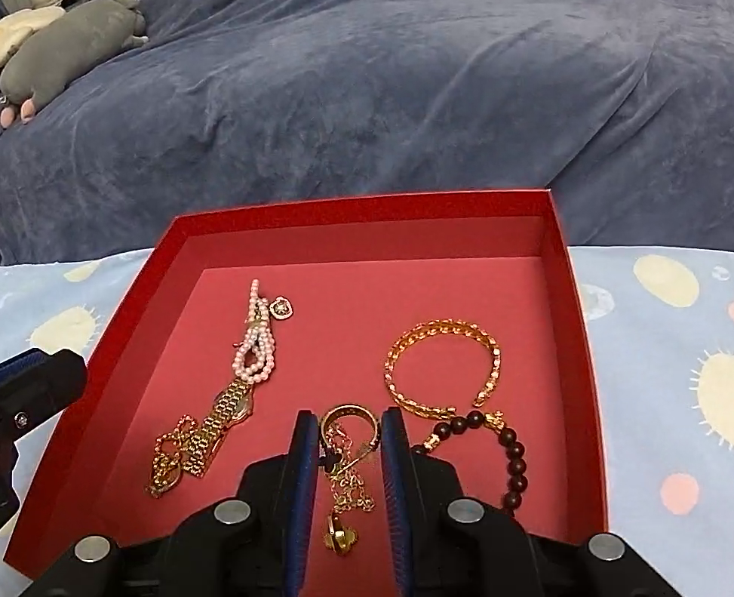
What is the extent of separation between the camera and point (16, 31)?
0.78m

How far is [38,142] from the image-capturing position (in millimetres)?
775

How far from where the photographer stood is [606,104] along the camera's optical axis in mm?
564

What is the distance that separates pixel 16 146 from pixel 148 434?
97.3 cm

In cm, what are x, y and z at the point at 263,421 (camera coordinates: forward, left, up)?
(23.0, 5.3, -6.4)

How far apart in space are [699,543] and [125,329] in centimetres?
31.6

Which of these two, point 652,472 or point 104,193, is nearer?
point 652,472

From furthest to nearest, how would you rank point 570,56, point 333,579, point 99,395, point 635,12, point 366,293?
point 635,12, point 570,56, point 366,293, point 99,395, point 333,579

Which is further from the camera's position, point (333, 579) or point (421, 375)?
point (421, 375)

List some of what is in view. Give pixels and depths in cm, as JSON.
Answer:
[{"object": "gold watch", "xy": [219, 424], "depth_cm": 22.2}]

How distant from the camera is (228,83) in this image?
0.68m

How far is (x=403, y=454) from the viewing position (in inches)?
3.83

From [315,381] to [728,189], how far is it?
0.72 metres

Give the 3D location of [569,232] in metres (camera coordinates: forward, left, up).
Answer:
(0.668, -0.315, 0.103)

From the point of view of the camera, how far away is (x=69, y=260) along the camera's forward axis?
36.42 inches

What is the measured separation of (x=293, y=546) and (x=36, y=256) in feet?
3.91

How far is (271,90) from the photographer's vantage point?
659 millimetres

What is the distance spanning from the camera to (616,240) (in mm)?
652
